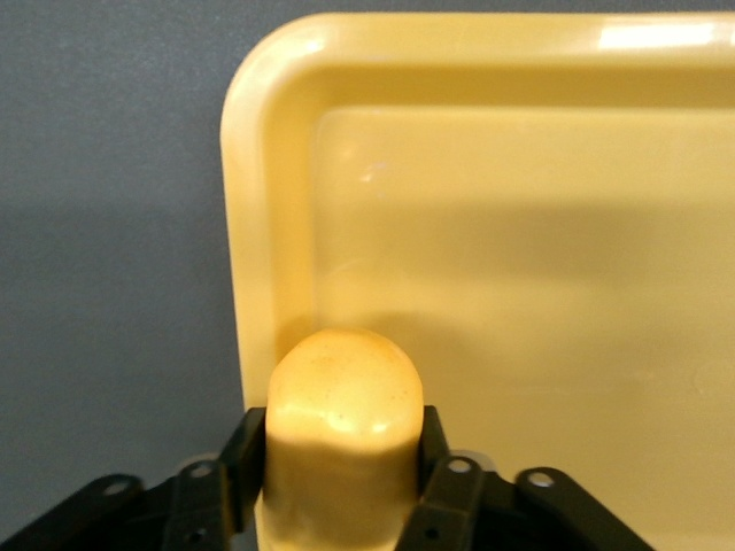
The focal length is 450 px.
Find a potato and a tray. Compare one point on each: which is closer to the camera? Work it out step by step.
Potato: at (345, 390), depth ≈ 13.2 cm
Tray: at (517, 230), depth ≈ 17.4 cm
Compare the depths: 13.2 < 17.4
Closer: potato
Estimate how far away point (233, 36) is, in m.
0.159
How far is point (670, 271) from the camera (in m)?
0.177
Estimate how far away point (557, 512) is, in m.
0.096
